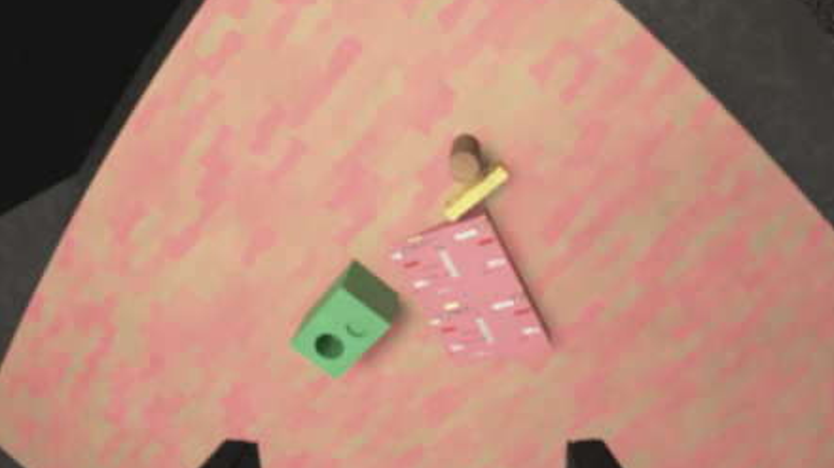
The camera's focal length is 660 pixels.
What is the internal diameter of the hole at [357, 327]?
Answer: Roughly 1.8 cm
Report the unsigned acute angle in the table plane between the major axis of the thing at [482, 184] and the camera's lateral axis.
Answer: Roughly 42°
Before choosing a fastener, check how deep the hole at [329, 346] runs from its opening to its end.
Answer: Roughly 3.5 cm
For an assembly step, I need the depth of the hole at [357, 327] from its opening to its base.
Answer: Roughly 0.6 cm
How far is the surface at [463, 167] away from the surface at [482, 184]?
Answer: Roughly 4.3 cm
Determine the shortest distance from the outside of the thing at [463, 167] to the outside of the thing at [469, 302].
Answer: Roughly 3.9 cm
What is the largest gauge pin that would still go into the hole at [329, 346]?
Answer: Roughly 2.6 cm
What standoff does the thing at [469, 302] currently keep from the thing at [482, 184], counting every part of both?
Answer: Roughly 0.6 cm
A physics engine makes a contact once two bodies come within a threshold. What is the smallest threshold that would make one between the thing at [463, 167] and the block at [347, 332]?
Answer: Roughly 13.0 cm
